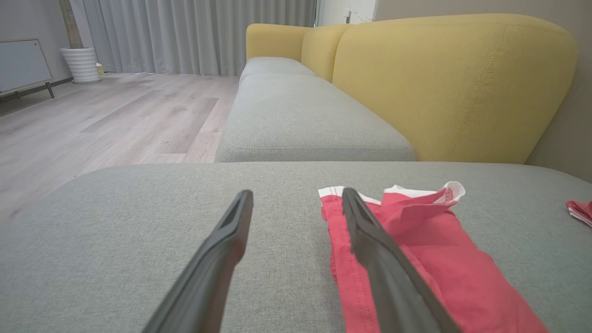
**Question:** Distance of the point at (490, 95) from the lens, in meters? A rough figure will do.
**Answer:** About 0.52 m from the camera.

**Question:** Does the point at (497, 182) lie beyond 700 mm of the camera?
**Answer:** nope

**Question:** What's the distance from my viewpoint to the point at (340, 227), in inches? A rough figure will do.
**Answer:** Looks like 8 in.

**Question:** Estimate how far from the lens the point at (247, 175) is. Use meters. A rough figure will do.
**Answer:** It's 0.38 m away.

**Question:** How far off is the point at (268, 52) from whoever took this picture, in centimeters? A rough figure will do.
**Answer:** The depth is 256 cm.

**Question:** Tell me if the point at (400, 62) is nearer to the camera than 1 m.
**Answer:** yep

